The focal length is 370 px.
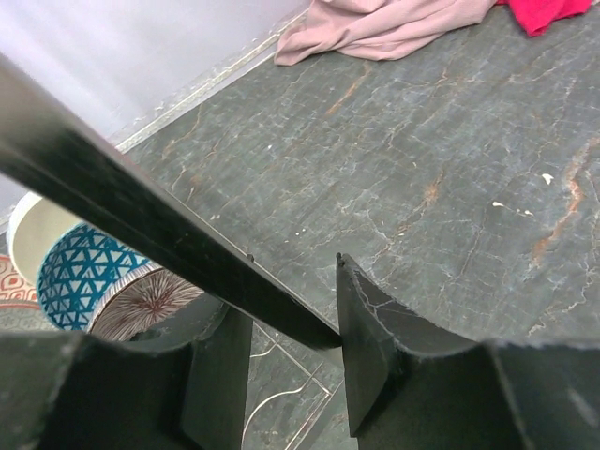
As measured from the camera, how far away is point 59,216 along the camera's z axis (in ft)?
0.999

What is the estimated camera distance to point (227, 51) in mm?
524

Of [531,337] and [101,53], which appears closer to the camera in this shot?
[531,337]

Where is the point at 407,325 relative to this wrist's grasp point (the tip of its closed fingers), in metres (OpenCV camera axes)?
(0.025, 0.005, -0.069)

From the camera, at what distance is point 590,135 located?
12.53 inches

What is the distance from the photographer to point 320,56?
49.5cm

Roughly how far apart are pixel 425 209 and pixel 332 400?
184 millimetres

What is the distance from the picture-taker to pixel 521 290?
27.9cm

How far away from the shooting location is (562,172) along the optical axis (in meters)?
0.311

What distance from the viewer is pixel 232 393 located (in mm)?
92

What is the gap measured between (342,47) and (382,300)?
45.5cm

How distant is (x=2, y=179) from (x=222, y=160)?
1.062ft

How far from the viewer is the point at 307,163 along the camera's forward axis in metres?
0.412

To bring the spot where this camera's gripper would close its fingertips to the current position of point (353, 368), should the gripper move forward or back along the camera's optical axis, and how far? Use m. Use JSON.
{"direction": "back", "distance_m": 0.050}

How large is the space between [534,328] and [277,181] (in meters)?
0.277

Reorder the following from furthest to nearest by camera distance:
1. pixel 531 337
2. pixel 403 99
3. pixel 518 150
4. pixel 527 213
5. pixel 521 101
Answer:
pixel 403 99
pixel 521 101
pixel 518 150
pixel 527 213
pixel 531 337

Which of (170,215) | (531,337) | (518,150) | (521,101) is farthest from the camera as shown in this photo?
(521,101)

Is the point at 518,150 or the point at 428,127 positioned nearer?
the point at 518,150

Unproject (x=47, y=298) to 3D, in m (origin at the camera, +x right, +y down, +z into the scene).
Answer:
(-0.188, 0.054, 0.269)

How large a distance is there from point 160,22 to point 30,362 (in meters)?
0.532

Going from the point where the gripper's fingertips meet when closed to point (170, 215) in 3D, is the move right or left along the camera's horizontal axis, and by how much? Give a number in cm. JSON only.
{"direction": "left", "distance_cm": 2.0}

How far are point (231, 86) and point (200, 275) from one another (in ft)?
1.679

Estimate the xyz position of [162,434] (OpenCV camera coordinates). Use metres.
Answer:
(-0.021, 0.031, 0.054)

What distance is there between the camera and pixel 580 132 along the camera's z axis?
1.058 ft

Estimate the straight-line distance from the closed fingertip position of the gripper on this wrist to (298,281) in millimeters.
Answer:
199

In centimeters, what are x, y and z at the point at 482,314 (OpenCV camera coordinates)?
(14.1, 6.8, 28.0)

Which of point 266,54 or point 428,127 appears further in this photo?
point 266,54
